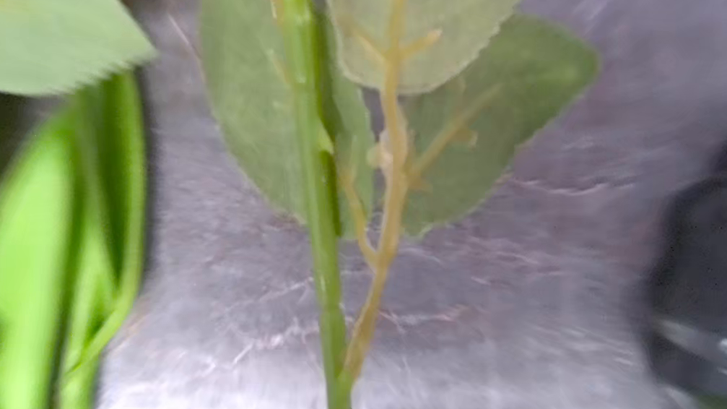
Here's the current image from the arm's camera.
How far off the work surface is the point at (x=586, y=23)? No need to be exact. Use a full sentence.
Measured up from the work surface, the point at (x=586, y=23) is at 0 millimetres.
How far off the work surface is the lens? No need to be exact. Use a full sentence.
The lens's height over the work surface is 130 millimetres.
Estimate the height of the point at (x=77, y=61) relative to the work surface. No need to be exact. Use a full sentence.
Relative to the work surface, the height of the point at (x=77, y=61) is 30 millimetres.
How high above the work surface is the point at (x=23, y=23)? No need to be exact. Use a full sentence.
Measured up from the work surface, the point at (x=23, y=23) is at 32 millimetres.
